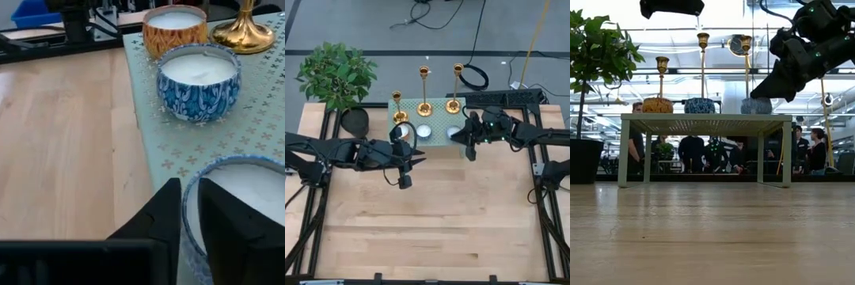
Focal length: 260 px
the blue-and-white candle tin @ column 265, row 197 left/right of gripper: right
lateral and vertical gripper move to the orange candle tin @ column 174, row 28 (metres; count right and up as positive): +0.00, +0.07
